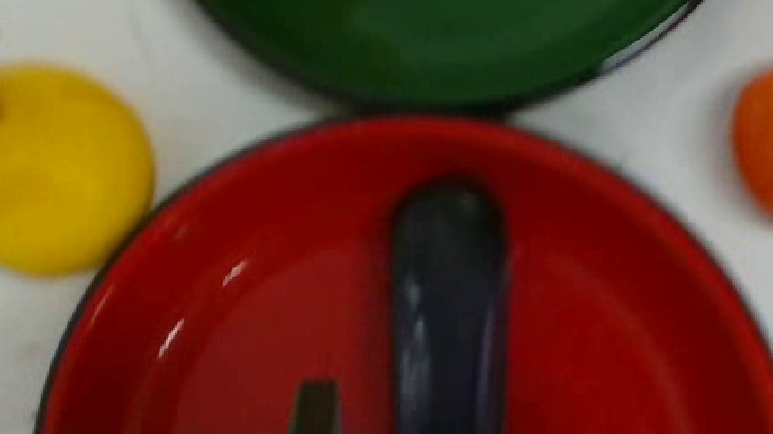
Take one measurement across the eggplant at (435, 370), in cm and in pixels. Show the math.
Actual span ≈ 3.5 cm
Endpoints: (393, 370), (503, 370)
Span in pixels = 503 − 393 = 110 px
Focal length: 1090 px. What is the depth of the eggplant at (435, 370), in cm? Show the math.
Distance = focal length × actual span / span in pixels = 1090 × 3.5 / 110 = 34.7 cm
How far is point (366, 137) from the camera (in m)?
0.349
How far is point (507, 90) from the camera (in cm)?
36.0
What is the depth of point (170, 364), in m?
0.377
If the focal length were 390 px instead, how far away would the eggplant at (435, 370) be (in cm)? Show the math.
Distance = focal length × actual span / span in pixels = 390 × 3.5 / 110 = 12.4 cm
